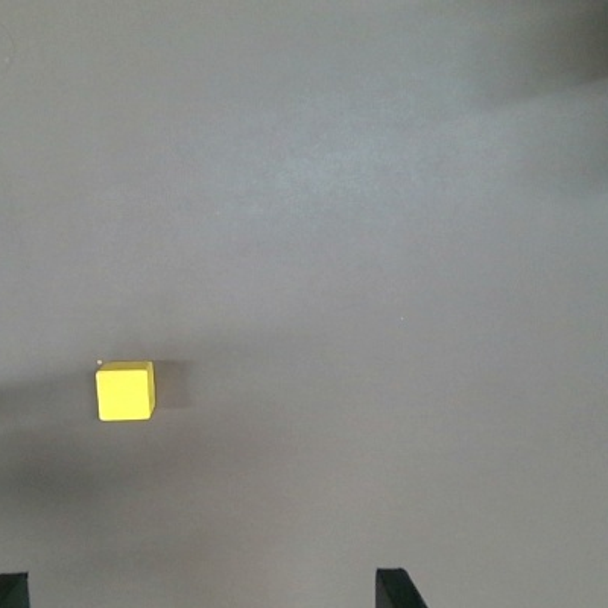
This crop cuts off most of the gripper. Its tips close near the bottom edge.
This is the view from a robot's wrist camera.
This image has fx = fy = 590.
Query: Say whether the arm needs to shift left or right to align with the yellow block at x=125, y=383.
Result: left
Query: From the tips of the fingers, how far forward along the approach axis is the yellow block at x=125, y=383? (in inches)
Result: 15.4
